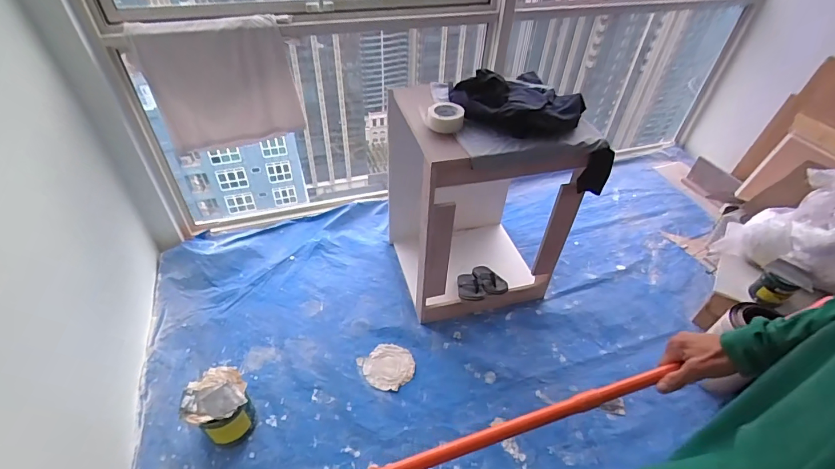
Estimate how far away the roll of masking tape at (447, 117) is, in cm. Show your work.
Edges: (425, 118), (464, 118)
True span ≈ 11.8 cm
Span in pixels = 464 − 425 = 39 px
Focal length ≈ 410 px
Depth = focal length × true span ÷ span in pixels = 410 × 11.8 ÷ 39 = 124.1 cm
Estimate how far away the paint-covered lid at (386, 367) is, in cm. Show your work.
Edges: (356, 363), (415, 363)
True span ≈ 21.6 cm
Span in pixels = 415 − 356 = 59 px
Depth = focal length × true span ÷ span in pixels = 410 × 21.6 ÷ 59 = 150.1 cm
